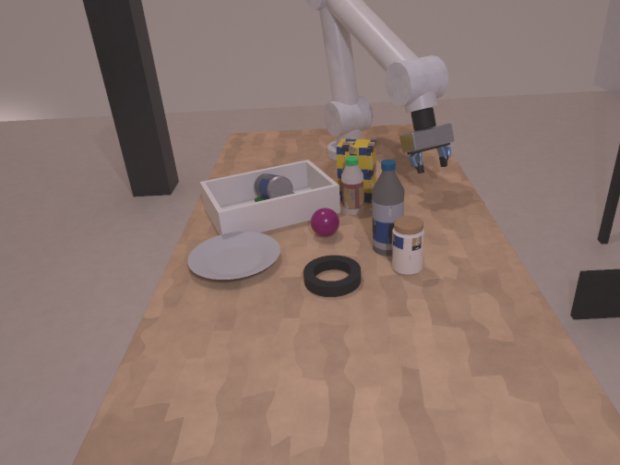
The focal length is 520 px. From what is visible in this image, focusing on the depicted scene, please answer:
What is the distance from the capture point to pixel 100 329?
2.439 metres

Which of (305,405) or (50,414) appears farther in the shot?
(50,414)

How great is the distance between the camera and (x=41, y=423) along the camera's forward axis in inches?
77.74

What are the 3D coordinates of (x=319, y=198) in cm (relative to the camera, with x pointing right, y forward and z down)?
(2.4, 125.6, -8.2)

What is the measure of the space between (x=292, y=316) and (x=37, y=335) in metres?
1.954

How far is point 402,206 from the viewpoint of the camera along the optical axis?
41.78 inches

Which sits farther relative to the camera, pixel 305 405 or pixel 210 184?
pixel 210 184

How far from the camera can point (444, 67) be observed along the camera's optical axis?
1.225 metres

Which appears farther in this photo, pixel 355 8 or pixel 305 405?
pixel 355 8

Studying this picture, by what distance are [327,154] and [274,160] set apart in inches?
6.73

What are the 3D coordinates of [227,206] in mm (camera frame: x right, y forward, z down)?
(-215, 1366, -69)

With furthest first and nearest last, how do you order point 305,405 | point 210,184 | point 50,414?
point 50,414, point 210,184, point 305,405

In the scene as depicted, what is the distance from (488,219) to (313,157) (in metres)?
0.636

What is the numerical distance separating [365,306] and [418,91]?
21.84 inches

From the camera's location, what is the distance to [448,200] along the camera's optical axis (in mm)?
1316

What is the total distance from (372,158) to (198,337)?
0.614m

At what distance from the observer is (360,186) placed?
1.252 metres

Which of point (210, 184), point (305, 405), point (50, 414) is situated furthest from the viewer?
point (50, 414)

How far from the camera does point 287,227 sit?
1.247m

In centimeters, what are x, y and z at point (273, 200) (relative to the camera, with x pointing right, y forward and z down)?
(-8.4, 121.0, -7.4)

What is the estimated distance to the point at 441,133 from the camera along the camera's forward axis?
1.260 meters

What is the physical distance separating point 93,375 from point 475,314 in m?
1.787

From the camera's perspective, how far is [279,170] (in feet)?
4.569
